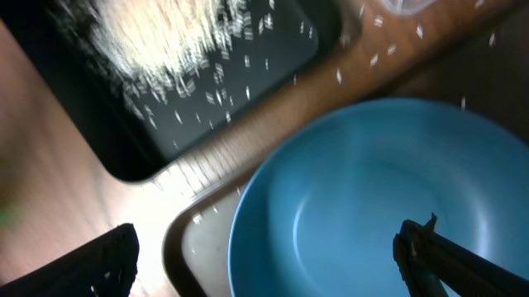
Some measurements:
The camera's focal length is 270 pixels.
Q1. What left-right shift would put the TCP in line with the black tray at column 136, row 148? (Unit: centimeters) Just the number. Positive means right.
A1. -10.2

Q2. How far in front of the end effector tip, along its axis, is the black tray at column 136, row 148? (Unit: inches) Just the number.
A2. 4.8

